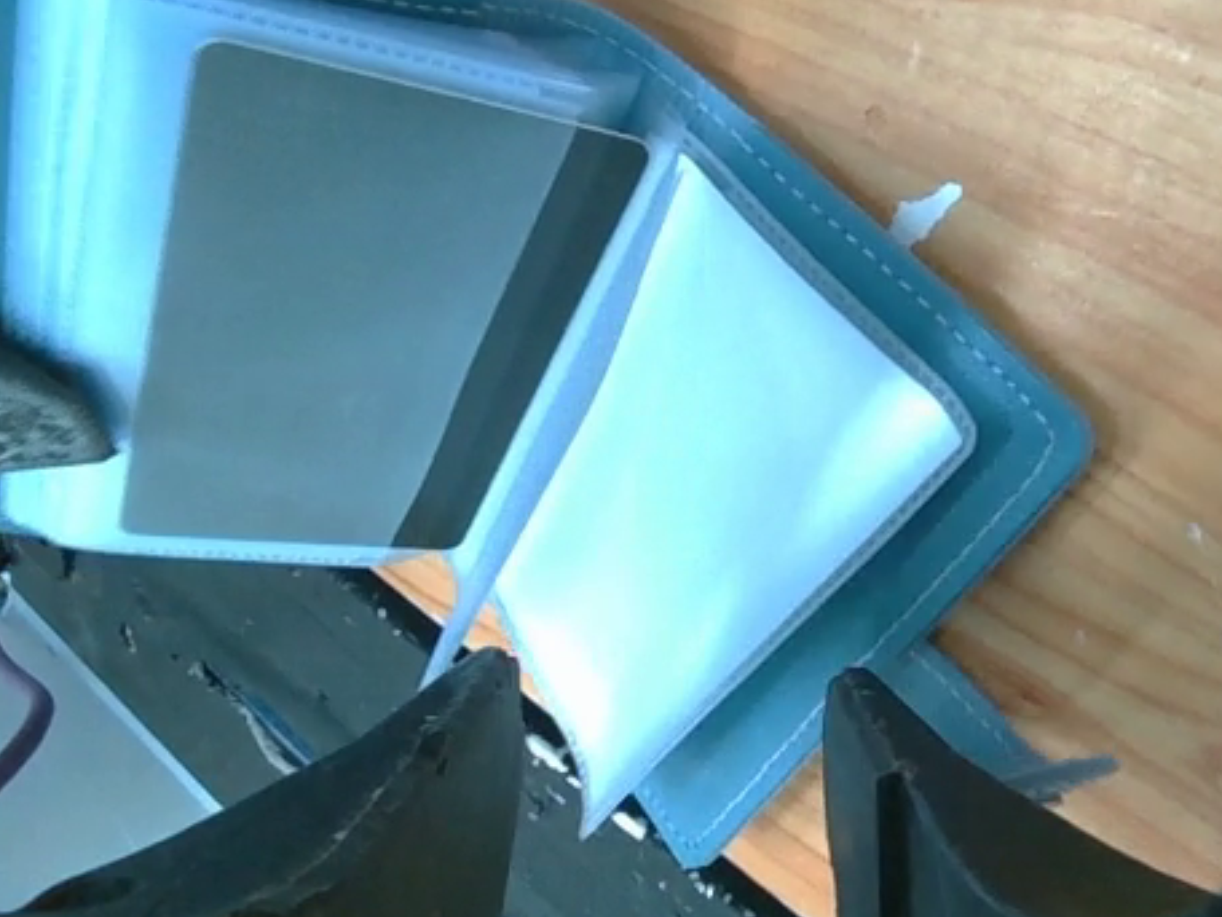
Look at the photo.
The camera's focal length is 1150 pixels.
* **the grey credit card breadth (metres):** 0.05
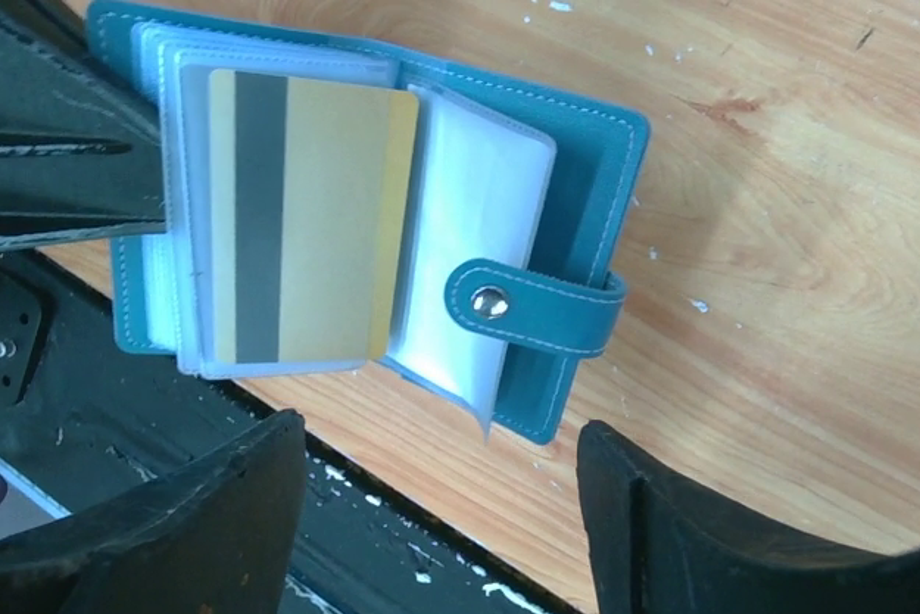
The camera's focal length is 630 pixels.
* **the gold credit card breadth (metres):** 0.05
